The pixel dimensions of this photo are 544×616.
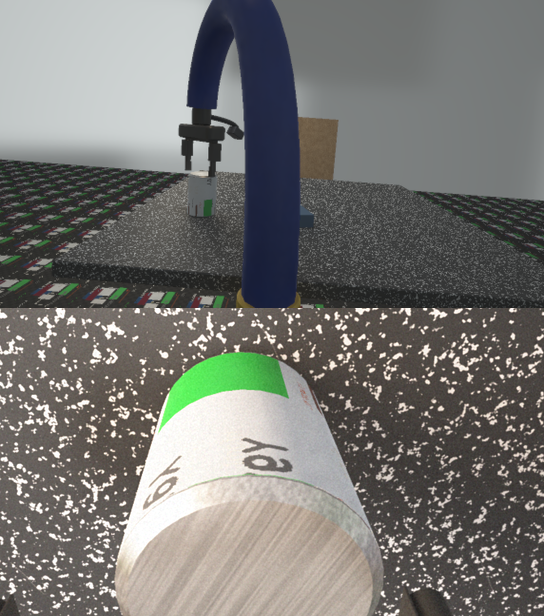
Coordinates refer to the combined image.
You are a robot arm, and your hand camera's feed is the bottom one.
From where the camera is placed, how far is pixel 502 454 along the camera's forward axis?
0.807 ft

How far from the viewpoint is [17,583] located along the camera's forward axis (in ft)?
0.863

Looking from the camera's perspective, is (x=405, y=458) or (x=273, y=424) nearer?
(x=273, y=424)

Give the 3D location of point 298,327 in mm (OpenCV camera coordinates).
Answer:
(11, -57, 207)

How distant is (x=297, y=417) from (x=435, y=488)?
0.125m

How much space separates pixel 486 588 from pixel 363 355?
165 millimetres

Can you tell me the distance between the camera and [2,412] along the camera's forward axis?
21.4 cm

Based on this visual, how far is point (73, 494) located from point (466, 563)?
21.5cm

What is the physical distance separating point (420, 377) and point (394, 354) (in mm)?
17

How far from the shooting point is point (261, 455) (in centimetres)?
12.7

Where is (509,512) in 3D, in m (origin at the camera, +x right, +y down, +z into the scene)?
(0.124, 0.026, 0.264)

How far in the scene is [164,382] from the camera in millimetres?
214

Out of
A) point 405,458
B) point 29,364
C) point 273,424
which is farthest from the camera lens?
point 405,458

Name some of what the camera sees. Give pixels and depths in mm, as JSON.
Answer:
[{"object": "can", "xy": [246, 521], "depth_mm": 119}]

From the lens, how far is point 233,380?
17.5cm

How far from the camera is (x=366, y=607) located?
13.6cm

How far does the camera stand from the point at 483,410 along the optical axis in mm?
233
